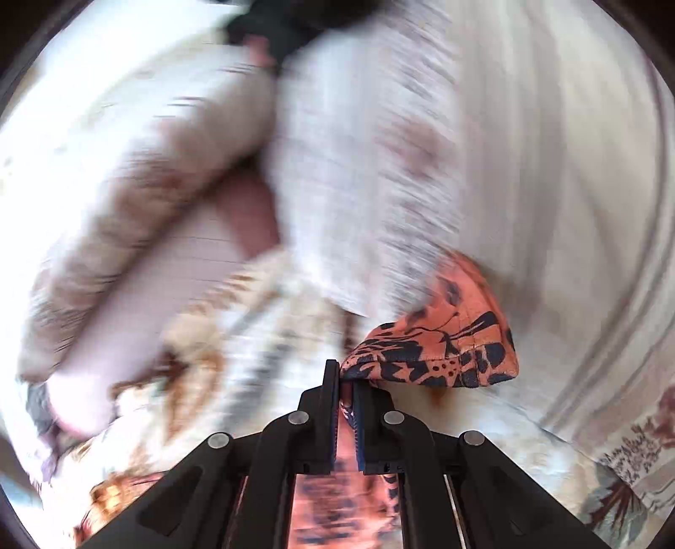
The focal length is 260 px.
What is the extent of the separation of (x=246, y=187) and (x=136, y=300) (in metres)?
0.28

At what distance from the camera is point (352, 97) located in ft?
0.61

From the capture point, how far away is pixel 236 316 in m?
0.37

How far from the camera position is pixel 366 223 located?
241 mm

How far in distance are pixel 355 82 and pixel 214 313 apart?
1.149 ft

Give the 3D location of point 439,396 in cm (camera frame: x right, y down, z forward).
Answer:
(8.8, 9.0, 21.1)

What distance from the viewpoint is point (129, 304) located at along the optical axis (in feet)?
1.12

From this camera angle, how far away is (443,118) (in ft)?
0.44

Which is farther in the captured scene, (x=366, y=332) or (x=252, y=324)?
(x=252, y=324)

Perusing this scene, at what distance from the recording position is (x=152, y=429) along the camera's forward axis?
289 mm

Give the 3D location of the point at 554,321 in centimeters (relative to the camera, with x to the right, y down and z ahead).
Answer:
(14.1, 1.6, 12.9)

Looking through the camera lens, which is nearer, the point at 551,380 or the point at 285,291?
the point at 551,380

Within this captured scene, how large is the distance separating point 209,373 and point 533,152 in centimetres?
42.8

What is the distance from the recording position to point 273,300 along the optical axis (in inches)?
15.00

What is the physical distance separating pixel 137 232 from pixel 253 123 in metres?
0.23

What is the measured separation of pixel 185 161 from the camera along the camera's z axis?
27.0 cm

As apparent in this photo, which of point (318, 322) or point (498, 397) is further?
point (318, 322)

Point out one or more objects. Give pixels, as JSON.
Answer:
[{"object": "orange floral cloth", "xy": [456, 338]}]
